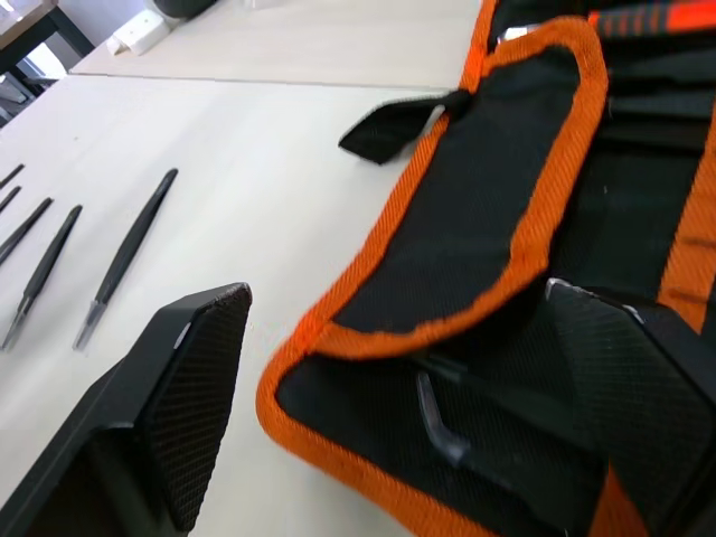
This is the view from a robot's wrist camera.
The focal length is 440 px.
Point to any table, then give the depth in centimeters.
Answer:
[124, 252], 23.4 cm
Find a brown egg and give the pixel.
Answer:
I'd need a view that shows the brown egg, and this one doesn't.
